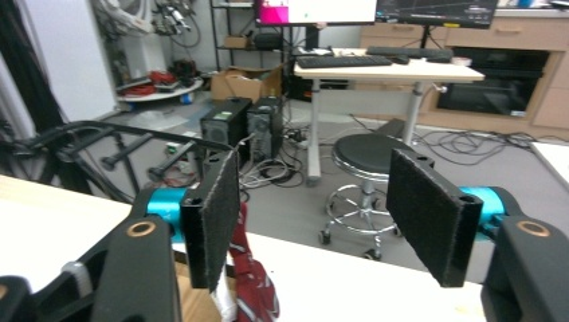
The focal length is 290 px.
I need to know which of the spot at (505, 185) and the spot at (352, 223) is farther from the camera. Tell me briefly. The spot at (505, 185) is further away.
I need to know which of the spot at (265, 179) and the spot at (125, 278) is farther from the camera. Tell me briefly. The spot at (265, 179) is further away.
I need to know which of the spot at (463, 181) and the spot at (282, 218) is farther from the camera. Tell me briefly. The spot at (463, 181) is further away.
What distance separates the spot at (154, 232) from the camera? Tell me briefly. It's about 0.06m away.
